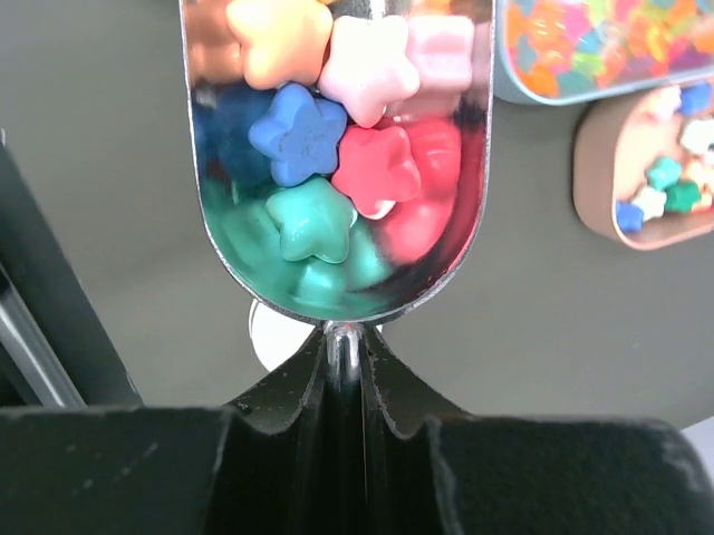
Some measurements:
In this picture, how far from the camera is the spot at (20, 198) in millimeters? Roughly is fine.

About 219 mm.

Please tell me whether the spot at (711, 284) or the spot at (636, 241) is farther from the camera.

The spot at (711, 284).

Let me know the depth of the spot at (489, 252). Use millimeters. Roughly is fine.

About 303 mm.

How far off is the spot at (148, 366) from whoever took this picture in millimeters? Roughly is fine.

About 266 mm.

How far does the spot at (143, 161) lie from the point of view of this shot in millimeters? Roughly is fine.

About 227 mm.

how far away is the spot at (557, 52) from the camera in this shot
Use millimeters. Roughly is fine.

About 252 mm.

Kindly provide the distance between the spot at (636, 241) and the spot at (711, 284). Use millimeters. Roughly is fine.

About 158 mm.

